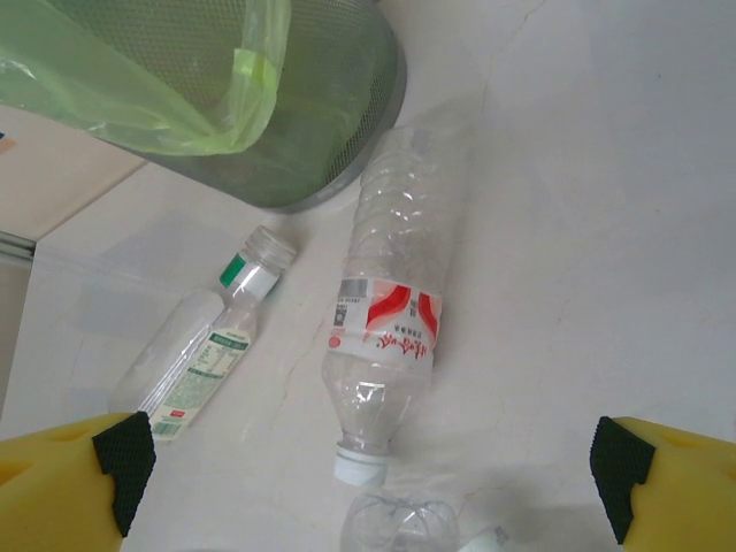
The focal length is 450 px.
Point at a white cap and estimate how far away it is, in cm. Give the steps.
Position in the image: (357, 468)
Edges: (336, 463), (386, 474)
Size in pixels = √((386 − 336)² + (474 − 463)²) = 51 px
Physical size ≈ 3.0 cm
Depth = focal length × physical size ÷ size in pixels = 450 × 3.0 ÷ 51 = 26.5 cm
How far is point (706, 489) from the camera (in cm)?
6.4
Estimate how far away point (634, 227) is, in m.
0.255
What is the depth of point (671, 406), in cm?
22.3
